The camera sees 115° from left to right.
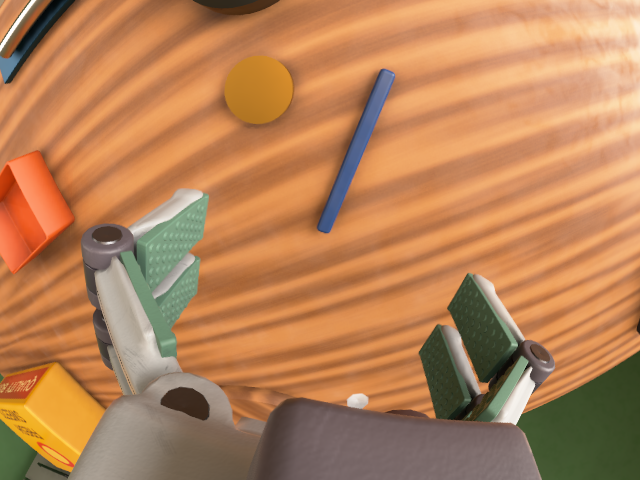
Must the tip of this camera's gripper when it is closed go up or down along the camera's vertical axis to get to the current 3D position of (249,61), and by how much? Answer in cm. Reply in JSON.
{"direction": "up", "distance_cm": 16.8}

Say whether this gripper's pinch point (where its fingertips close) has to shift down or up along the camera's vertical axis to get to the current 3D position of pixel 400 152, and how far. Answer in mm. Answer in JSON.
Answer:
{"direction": "up", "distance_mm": 97}

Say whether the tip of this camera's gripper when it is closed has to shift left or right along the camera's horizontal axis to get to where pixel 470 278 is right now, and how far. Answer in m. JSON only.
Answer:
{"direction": "right", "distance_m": 0.061}

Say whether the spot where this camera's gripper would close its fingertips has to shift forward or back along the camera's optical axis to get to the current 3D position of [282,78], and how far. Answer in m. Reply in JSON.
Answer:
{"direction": "forward", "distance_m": 0.104}

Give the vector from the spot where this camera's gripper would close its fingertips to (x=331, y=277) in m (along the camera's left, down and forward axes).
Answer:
(-0.009, 0.020, 0.199)

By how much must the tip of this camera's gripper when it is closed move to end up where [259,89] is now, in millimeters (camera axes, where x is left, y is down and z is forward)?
(54, -146, 109)

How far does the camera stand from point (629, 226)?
279 millimetres

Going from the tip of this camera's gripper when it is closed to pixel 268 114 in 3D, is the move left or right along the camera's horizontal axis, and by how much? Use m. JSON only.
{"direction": "left", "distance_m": 0.047}

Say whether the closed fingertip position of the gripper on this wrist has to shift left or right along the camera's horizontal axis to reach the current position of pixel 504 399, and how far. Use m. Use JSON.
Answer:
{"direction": "right", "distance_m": 0.044}

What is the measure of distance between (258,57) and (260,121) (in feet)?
0.184

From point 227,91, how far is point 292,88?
5.7 cm

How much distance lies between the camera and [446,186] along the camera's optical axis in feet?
0.922

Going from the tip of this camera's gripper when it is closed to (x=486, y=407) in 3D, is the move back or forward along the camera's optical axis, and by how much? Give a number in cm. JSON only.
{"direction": "back", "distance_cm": 7.3}

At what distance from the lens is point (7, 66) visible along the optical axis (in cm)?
21.6

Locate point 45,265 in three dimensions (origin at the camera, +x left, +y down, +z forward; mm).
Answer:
(424, 39, 362)

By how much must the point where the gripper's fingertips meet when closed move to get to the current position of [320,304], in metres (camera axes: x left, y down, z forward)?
(0.002, 0.053, 0.216)

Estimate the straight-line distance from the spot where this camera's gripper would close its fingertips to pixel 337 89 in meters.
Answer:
0.186

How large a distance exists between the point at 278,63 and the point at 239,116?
5.7 cm

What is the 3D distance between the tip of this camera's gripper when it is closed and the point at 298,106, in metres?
0.183

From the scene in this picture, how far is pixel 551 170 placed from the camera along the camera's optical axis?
0.861 feet
